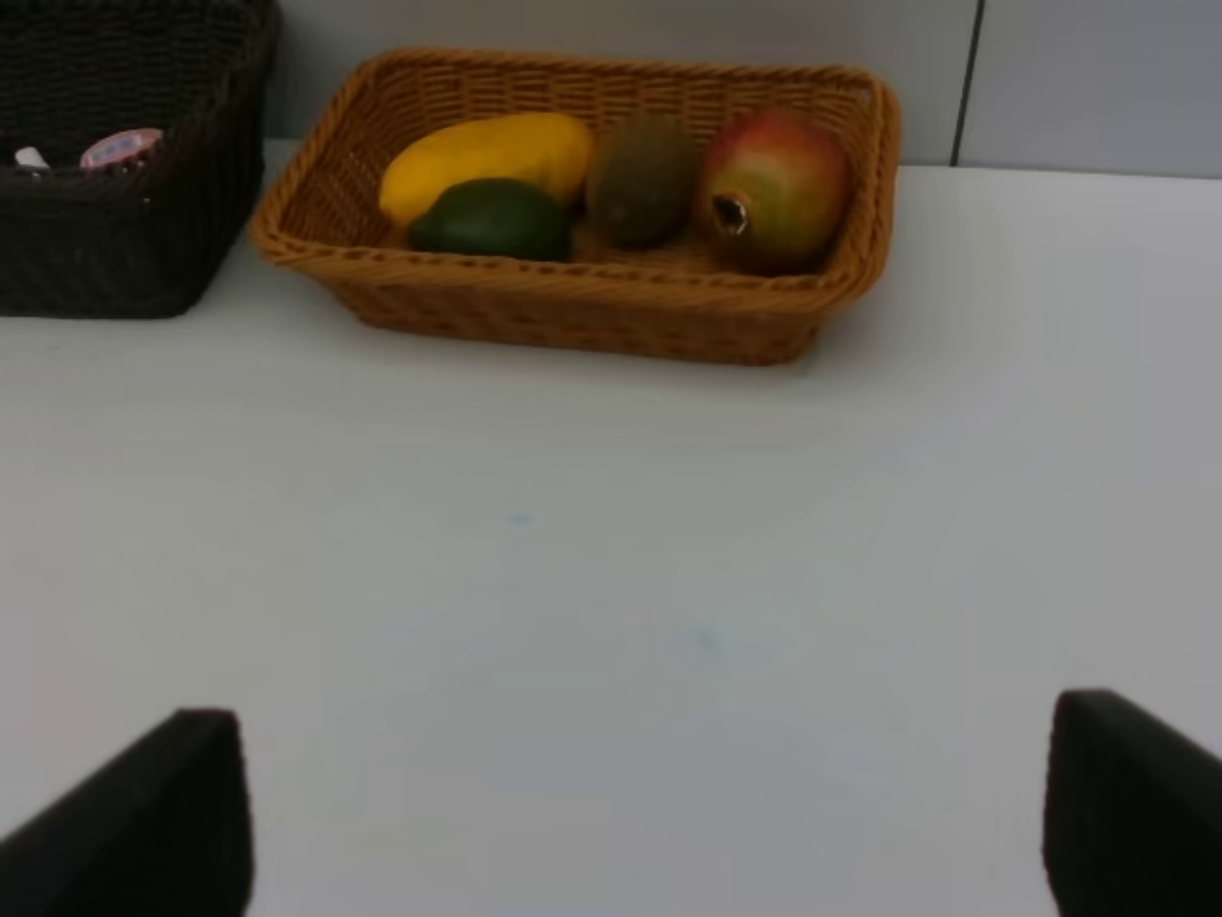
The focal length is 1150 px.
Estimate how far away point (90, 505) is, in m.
0.530
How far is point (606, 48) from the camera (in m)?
0.671
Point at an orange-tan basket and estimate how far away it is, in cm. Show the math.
Position in the image: (575, 308)
Endpoints: (266, 192), (891, 221)
Apparent size = √((891 - 266)² + (221 - 192)²) = 626 px
Actual size ≈ 29.7 cm
Distance = focal length × actual size / apparent size = 1150 × 29.7 / 626 = 54.6 cm
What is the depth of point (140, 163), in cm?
54.7
